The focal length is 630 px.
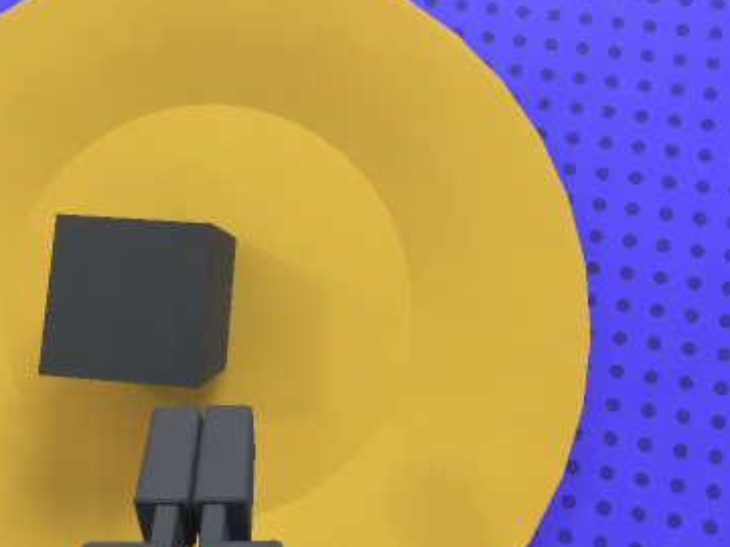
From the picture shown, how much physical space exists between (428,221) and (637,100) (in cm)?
9.3

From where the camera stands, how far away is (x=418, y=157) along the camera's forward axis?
232mm

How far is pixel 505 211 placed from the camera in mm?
229

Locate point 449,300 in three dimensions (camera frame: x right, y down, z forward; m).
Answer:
(0.030, 0.009, 0.233)

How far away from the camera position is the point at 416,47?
0.226m

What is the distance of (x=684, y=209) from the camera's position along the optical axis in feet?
0.810

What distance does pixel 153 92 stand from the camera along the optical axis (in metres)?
0.232

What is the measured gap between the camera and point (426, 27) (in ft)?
0.737

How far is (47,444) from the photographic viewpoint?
228mm

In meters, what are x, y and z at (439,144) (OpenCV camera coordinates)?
(0.027, -0.047, 0.231)

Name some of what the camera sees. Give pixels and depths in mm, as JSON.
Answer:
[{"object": "cube", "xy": [138, 300], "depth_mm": 183}, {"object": "plate", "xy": [337, 319], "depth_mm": 235}]

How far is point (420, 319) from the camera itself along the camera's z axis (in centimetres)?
23.6
